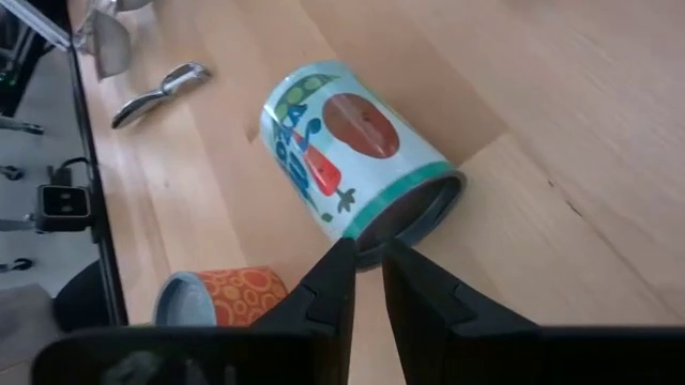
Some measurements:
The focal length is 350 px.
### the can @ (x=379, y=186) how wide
approx. 5.4 centimetres

